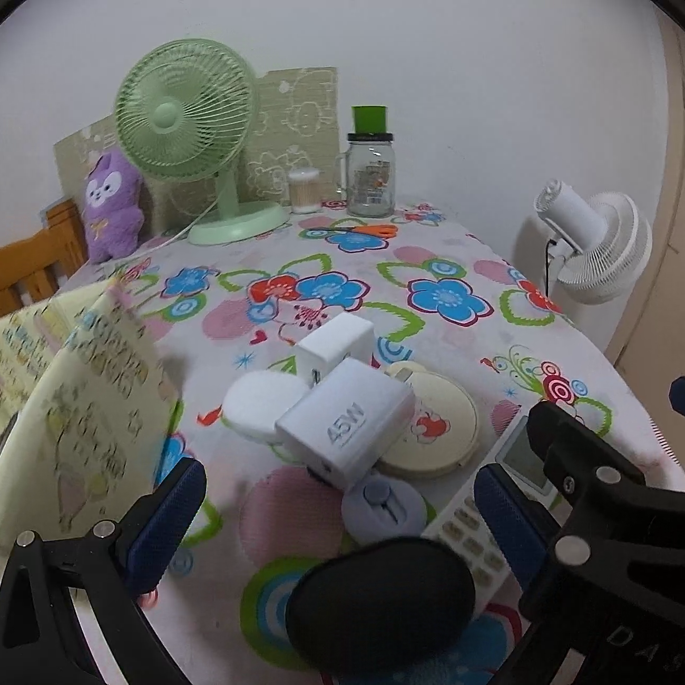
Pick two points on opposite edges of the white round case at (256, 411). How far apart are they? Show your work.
True size ≈ 4.4 cm
Opposite edges: (244, 436), (278, 371)
Size in pixels = √((278 - 244)² + (436 - 371)²) = 73 px
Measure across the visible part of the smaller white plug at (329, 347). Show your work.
True size ≈ 5.1 cm
Opposite edges: (296, 361), (374, 330)
Size in pixels = √((374 - 296)² + (361 - 330)²) = 84 px
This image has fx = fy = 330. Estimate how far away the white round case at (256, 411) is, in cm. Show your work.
Depth = focal length × true size / size in pixels = 330 × 4.4 / 73 = 19.9 cm
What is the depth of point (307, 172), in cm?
47.4
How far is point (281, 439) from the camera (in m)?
0.158
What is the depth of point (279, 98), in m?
0.424
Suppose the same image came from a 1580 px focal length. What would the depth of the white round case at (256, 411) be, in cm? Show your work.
Depth = focal length × true size / size in pixels = 1580 × 4.4 / 73 = 95.2 cm
